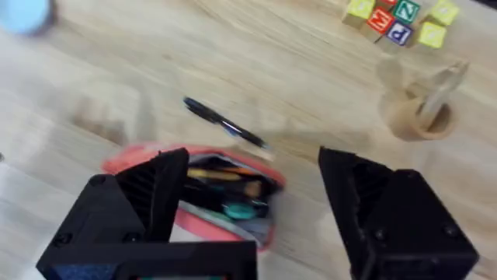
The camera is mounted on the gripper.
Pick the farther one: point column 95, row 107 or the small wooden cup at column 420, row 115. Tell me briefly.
The more distant is point column 95, row 107.

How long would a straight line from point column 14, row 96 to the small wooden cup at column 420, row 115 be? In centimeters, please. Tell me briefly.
roughly 56.4 cm

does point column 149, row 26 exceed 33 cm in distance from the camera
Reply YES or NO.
YES

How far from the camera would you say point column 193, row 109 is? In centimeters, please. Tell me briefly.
40.6 cm from the camera.

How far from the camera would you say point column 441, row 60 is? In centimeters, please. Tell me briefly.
41.4 cm, roughly.

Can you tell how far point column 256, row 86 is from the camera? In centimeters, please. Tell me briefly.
That's 41.4 cm.

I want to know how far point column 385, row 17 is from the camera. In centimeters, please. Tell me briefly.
38.8 cm, roughly.

